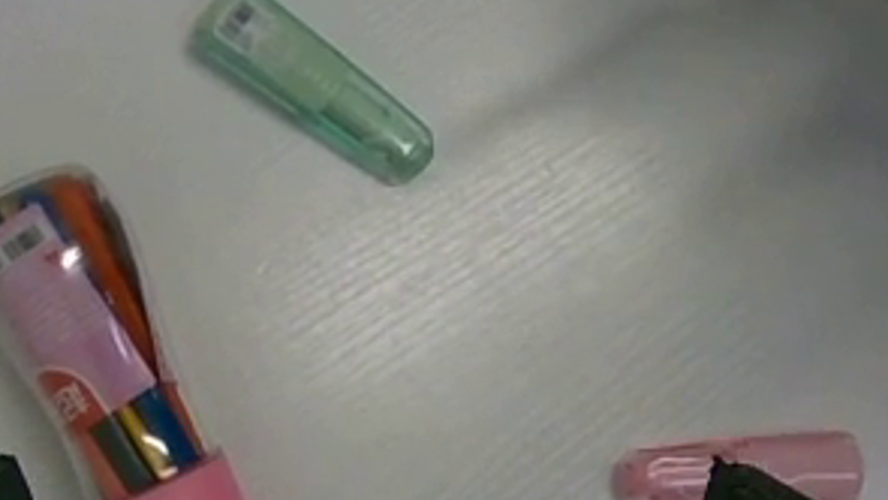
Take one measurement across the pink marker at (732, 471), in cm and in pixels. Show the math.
Actual span ≈ 8.8 cm
Endpoints: (612, 474), (862, 469)
Apparent span = √((862 - 612)² + (474 - 469)²) = 250 px
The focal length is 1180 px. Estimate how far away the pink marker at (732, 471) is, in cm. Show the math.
Depth = focal length × actual span / apparent span = 1180 × 8.8 / 250 = 41.5 cm
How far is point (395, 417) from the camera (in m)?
0.39
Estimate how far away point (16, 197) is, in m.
0.33
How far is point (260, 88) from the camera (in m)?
0.38
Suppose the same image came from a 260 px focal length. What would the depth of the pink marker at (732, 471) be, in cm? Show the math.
Depth = focal length × actual span / apparent span = 260 × 8.8 / 250 = 9.2 cm
